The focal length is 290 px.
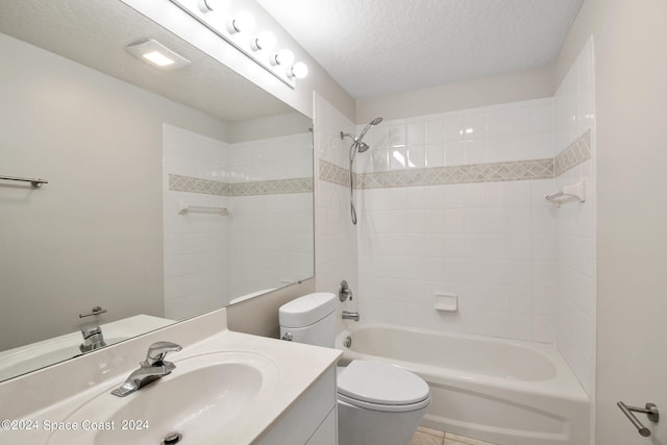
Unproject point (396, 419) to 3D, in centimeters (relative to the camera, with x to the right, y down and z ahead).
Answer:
(29, 90, 131)

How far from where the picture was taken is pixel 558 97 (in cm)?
189

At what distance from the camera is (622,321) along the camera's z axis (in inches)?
43.1

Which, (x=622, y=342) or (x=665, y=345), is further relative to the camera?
(x=622, y=342)

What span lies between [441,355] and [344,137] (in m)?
1.87

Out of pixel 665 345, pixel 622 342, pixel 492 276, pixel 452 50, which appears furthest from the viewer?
pixel 492 276

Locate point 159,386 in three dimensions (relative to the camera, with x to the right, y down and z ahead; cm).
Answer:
(-48, 45, 79)

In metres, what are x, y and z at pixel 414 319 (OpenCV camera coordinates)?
(0.66, 0.79, 2.35)

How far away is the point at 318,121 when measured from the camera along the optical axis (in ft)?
6.28

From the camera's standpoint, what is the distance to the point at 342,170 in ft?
7.48

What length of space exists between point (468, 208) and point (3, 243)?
2.36 metres

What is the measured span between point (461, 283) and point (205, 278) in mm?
1854

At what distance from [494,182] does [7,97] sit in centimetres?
242

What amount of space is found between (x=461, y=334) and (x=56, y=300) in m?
2.34

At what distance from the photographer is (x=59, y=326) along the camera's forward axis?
74cm

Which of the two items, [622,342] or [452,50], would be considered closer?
[622,342]

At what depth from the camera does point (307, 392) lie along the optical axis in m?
0.80

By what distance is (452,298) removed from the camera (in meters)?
2.24

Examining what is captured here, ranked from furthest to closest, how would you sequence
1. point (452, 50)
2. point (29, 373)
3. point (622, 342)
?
point (452, 50), point (622, 342), point (29, 373)

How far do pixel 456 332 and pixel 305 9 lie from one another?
7.69 ft

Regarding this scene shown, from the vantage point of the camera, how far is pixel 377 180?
247 cm

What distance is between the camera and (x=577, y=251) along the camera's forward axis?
1572 mm

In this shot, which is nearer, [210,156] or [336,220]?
[210,156]
